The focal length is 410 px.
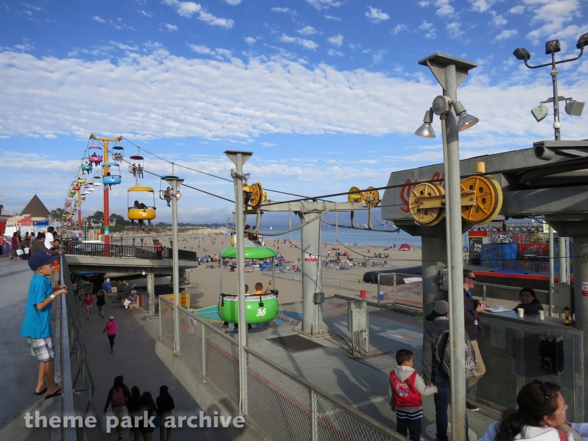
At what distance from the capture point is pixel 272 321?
500 inches

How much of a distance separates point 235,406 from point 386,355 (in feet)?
13.0

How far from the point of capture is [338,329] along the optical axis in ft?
39.8

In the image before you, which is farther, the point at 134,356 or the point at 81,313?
the point at 81,313

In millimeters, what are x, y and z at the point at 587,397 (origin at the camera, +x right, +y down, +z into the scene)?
(3919, 2368, 5465)

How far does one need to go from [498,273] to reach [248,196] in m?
18.6

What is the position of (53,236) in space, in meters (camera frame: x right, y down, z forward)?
(-11.38, 0.75, 19.31)

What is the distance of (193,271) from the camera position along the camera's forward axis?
47.6 metres

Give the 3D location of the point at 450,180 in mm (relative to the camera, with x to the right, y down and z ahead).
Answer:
(1534, -397, 4008)

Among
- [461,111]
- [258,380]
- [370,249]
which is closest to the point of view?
[461,111]

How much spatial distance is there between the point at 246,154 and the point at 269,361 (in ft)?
11.4

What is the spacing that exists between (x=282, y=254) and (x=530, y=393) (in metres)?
70.3

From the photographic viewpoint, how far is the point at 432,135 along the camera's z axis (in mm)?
4492

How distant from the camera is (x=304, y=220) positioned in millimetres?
11352

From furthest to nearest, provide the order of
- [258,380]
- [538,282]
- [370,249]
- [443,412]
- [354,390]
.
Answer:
[370,249] > [538,282] > [354,390] > [258,380] > [443,412]

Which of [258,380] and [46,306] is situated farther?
[258,380]

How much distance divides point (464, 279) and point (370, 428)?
3.70 metres

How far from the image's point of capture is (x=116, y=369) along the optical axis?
44.2 feet

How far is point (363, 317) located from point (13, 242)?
21775mm

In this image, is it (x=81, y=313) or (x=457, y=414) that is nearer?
(x=457, y=414)

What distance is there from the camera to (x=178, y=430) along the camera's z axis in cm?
888

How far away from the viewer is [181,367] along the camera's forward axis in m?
9.24

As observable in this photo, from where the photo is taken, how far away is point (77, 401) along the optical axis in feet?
15.4
